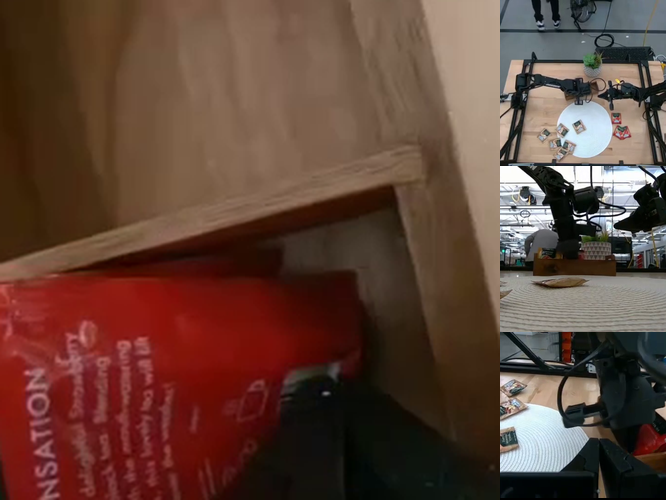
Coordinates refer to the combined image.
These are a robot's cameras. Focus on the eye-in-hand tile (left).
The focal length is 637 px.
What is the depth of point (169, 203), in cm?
13.1
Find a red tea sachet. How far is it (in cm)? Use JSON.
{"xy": [91, 416], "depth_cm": 8.1}
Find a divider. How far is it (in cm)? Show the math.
Position in the image: (228, 218)
Edge pixels: (56, 272), (424, 167)
Apparent span = √((424 - 56)² + (272 - 167)²) = 383 px
Physical span ≈ 5.6 cm
Distance from the camera = focal length × physical span / apparent span = 637 × 5.6 / 383 = 9.3 cm
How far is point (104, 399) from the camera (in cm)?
8.2
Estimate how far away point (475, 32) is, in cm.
11.4
